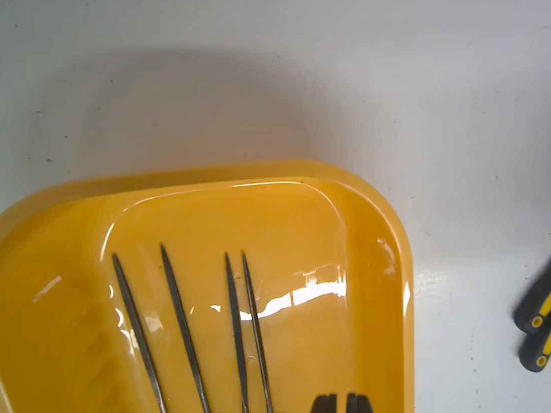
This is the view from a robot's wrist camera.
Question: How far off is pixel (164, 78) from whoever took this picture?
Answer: 18.5 cm.

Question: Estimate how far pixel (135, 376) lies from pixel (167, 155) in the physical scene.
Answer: 12.5 cm.

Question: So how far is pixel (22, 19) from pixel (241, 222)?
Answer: 12.7 cm.

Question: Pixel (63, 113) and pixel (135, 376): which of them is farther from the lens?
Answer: Pixel (135, 376).

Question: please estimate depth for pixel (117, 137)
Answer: 19.1 cm.

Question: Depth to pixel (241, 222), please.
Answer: 19.9 cm.

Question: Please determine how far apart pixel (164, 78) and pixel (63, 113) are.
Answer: 4.9 cm.

